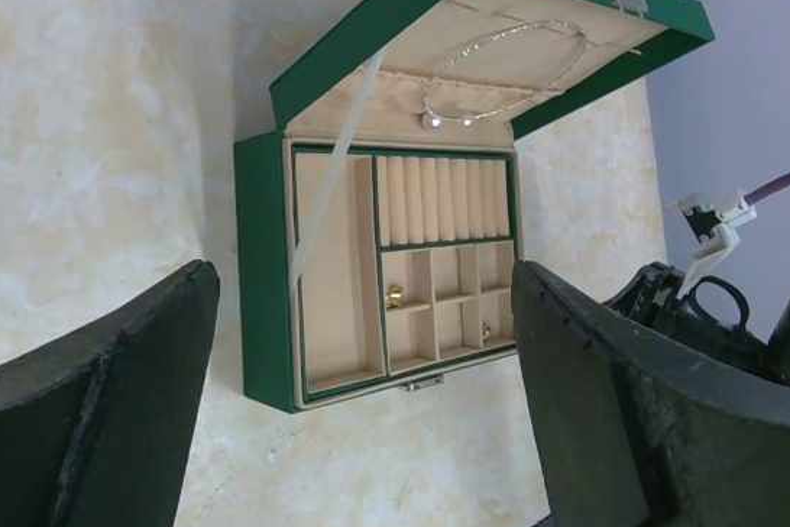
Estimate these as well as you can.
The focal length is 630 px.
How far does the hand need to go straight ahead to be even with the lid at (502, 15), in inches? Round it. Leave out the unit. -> 8
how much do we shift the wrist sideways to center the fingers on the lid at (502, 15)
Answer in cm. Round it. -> right by 7
